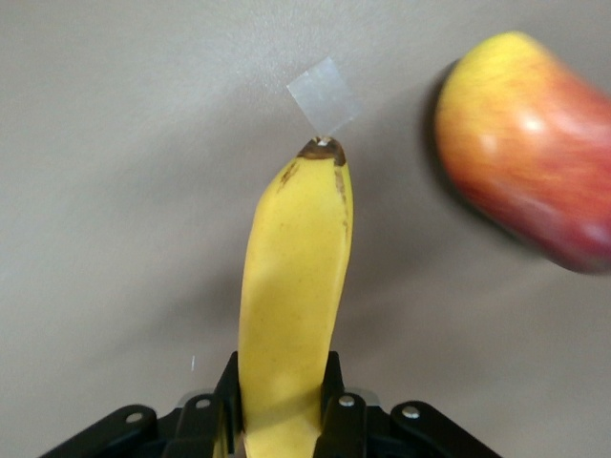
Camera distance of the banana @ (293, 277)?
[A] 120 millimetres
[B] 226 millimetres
[A]
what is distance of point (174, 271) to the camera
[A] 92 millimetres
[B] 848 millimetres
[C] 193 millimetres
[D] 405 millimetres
[C]
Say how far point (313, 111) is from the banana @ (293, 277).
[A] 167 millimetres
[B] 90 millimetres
[B]
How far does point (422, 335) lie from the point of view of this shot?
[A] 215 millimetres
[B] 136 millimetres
[A]
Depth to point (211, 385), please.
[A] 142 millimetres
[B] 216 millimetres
[B]
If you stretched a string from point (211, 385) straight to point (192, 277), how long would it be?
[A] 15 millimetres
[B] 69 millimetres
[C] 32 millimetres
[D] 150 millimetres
[B]
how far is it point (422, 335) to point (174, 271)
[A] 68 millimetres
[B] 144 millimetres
[B]
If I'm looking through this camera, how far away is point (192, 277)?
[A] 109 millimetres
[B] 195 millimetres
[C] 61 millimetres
[B]
